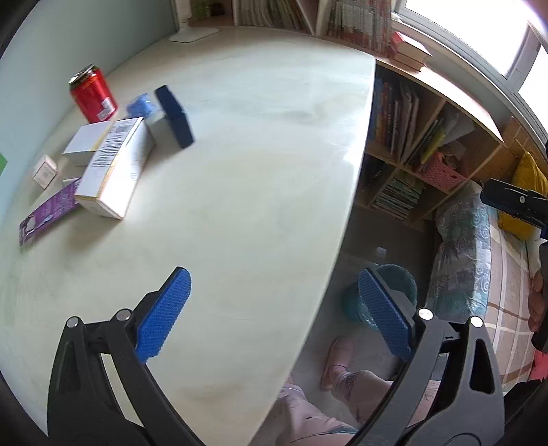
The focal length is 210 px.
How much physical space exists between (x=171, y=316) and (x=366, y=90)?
40.9 cm

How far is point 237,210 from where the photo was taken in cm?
19.9

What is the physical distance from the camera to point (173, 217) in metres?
0.193

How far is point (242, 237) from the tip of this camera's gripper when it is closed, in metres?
0.066

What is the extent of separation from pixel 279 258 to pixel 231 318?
2.62 inches

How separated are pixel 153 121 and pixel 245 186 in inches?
7.56

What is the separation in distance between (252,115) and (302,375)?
3.164 ft

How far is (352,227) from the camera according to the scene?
3.346 ft

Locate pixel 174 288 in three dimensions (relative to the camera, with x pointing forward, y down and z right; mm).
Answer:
(90, 36, -49)

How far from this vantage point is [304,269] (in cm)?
17.8

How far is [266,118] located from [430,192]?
101.1cm

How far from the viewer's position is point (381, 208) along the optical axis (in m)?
1.018

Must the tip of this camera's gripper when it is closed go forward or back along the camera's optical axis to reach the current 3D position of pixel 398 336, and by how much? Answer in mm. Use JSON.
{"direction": "back", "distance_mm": 69}

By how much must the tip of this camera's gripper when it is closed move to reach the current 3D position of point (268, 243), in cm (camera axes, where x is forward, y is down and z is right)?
(5.6, -1.0, -0.6)

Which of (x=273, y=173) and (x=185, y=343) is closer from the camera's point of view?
(x=185, y=343)

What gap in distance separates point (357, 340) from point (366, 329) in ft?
0.230

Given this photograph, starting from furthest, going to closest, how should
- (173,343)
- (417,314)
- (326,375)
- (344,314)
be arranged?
(344,314) → (326,375) → (173,343) → (417,314)

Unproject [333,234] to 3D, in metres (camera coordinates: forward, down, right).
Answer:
(0.192, 0.018, 0.055)

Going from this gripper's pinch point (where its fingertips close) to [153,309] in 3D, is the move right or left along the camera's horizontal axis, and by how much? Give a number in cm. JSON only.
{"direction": "left", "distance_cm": 4.9}

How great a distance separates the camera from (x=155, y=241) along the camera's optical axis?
0.182m

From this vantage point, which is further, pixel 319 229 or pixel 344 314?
pixel 344 314

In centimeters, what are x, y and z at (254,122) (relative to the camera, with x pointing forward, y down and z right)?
(25.0, -11.7, -2.6)

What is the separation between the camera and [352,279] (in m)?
0.913

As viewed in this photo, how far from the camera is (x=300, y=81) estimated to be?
30.0cm

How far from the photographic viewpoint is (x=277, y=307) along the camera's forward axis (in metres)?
0.164

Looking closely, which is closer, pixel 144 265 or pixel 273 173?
pixel 144 265

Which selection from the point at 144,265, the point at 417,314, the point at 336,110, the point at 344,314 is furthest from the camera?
the point at 344,314
